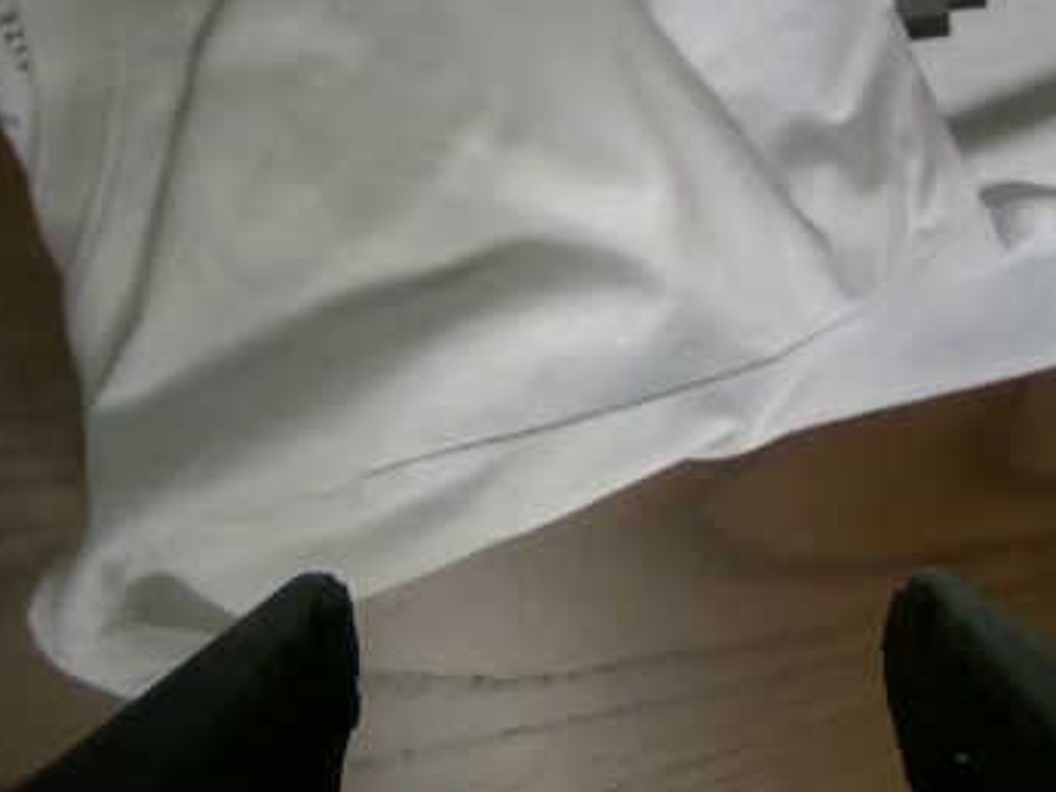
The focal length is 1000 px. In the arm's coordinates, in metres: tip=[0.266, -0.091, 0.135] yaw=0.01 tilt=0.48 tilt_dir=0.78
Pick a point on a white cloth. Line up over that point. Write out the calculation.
White cloth: at (526, 219)
Where the gripper would land: (400, 345)
Offset right in the picture ≈ 0.029 m
Offset up in the picture ≈ 0.028 m
Picture right, in the arm's axes = (cos(yaw), sin(yaw)) = (cos(0.01), sin(0.01)) = (1.000, 0.010)
Picture up, in the arm's axes = (-sin(yaw), cos(yaw)) = (-0.010, 1.000)
Move = offset right × picture right + offset up × picture up = 0.029 × (1.000, 0.010) + 0.028 × (-0.010, 1.000) = (0.029, 0.028) m
Goal = tip + move = (0.266, -0.091) + (0.029, 0.028) = (0.295, -0.063) m
Length of the move = √(0.029² + 0.028²) = 0.040 m
Lined up to begin with (within 0.02 m)? 0.040 ≥ 0.02, so no
